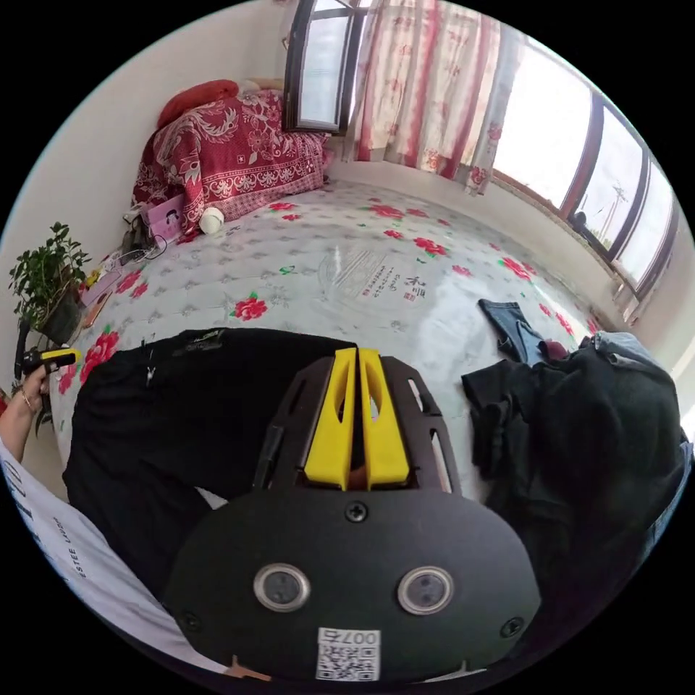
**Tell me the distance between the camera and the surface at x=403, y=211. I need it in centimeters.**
104.3

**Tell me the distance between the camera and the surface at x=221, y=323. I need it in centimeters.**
44.4

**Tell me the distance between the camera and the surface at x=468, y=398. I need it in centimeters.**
40.8

